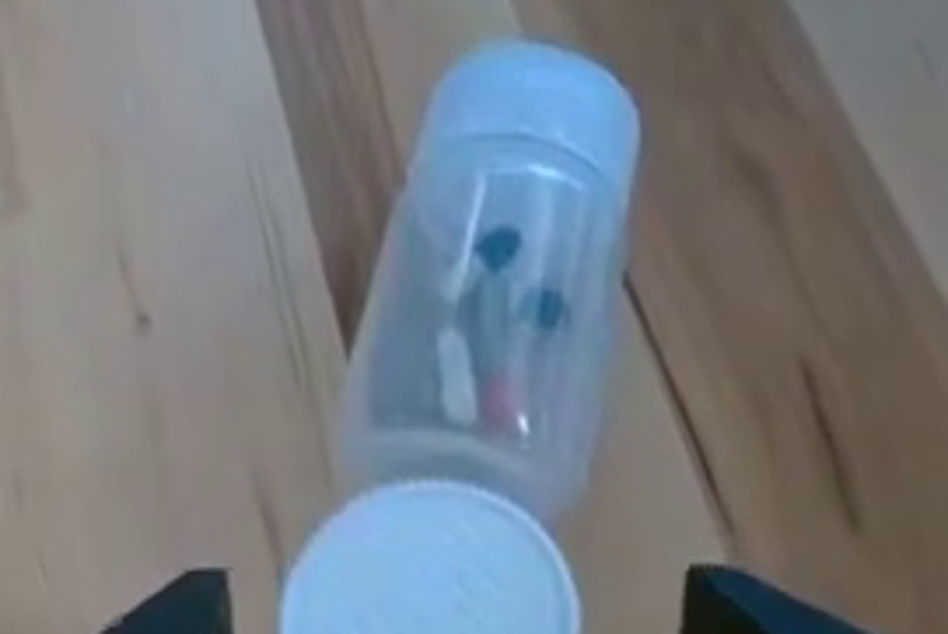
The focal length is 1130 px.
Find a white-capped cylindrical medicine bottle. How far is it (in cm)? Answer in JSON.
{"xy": [498, 288], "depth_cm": 15.4}
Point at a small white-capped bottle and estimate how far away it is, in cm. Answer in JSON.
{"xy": [428, 614], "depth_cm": 9.6}
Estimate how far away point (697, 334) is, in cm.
17.0
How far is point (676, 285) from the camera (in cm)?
17.4
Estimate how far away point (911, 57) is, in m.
0.185
